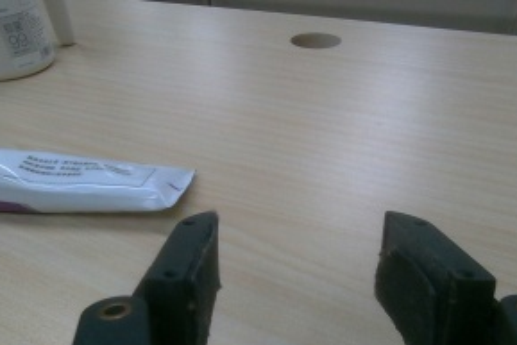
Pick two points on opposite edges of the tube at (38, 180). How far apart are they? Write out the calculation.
Actual span ~ 3.0 cm
Endpoints: (37, 211), (40, 152)
Span in the image = sqrt((40 - 37)**2 + (211 - 152)**2) = 59 px
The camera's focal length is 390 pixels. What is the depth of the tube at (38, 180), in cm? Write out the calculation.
Depth = focal length * actual span / span in the image = 390 * 3.0 / 59 = 19.8 cm
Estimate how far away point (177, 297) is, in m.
0.070
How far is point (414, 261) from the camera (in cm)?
8.1
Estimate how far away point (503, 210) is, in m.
0.187
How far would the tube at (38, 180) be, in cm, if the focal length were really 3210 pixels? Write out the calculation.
Depth = focal length * actual span / span in the image = 3210 * 3.0 / 59 = 163.2 cm
